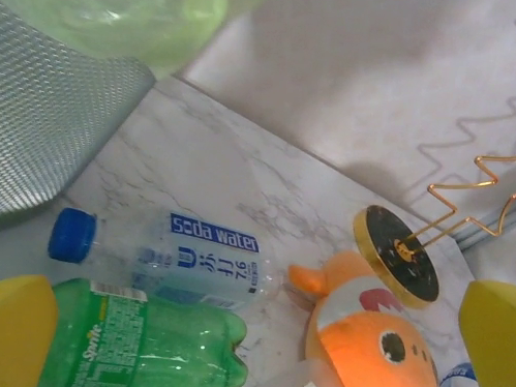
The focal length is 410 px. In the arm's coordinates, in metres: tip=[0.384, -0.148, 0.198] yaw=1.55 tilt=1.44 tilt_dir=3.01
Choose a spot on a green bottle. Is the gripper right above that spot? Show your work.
Green bottle: pixel (128, 348)
Going straight down, the gripper lands: below the picture
Gap right in the picture ≈ 0.020 m
Gap up in the picture ≈ 0.044 m
Picture right, in the arm's axes = (cos(yaw), sin(yaw)) = (cos(1.55), sin(1.55)) = (0.021, 1.000)
Picture up, in the arm's axes = (-sin(yaw), cos(yaw)) = (-1.000, 0.021)
Move = gap right * picture right + gap up * picture up = 0.020 * (0.021, 1.000) + 0.044 * (-1.000, 0.021) = (-0.044, 0.021) m
New position = tip + move = (0.384, -0.148) + (-0.044, 0.021) = (0.340, -0.127) m
Length of the move = sqrt((-0.044)^2 + 0.021^2) = 0.049 m
Lined up (within 0.02 m)? 0.049 >= 0.02, so no
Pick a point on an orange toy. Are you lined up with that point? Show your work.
Orange toy: pixel (361, 332)
Going straight down, the gripper lands: below the picture
Gap right in the picture ≈ 0.181 m
Gap up in the picture ≈ 0.100 m
Picture right, in the arm's axes = (cos(yaw), sin(yaw)) = (cos(1.55), sin(1.55)) = (0.021, 1.000)
Picture up, in the arm's axes = (-sin(yaw), cos(yaw)) = (-1.000, 0.021)
Move = gap right * picture right + gap up * picture up = 0.181 * (0.021, 1.000) + 0.100 * (-1.000, 0.021) = (-0.096, 0.183) m
New position = tip + move = (0.384, -0.148) + (-0.096, 0.183) = (0.288, 0.035) m
Length of the move = sqrt((-0.096)^2 + 0.183^2) = 0.207 m
Lined up (within 0.02 m)? 0.207 >= 0.02, so no
